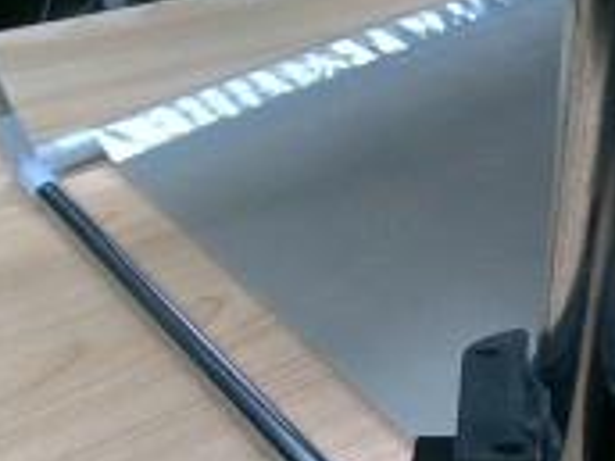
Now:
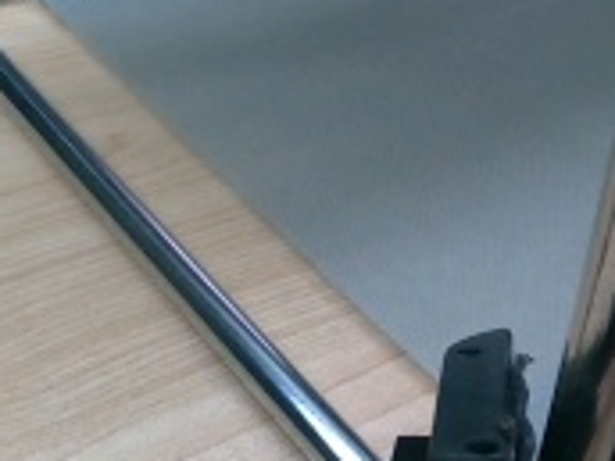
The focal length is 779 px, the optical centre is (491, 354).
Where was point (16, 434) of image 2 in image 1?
out of view
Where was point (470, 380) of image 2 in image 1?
on the gripper
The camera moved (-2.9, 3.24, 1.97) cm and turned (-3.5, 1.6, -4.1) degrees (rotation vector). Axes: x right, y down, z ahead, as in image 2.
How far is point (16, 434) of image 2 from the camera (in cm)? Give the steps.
Same point in image 1: out of view, so can't triangulate
Estimated depth ≈ 14.8 cm
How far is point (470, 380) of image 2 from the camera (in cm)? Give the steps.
Same point in image 1: it moves with the camera, so can't triangulate
Estimated depth ≈ 9.3 cm
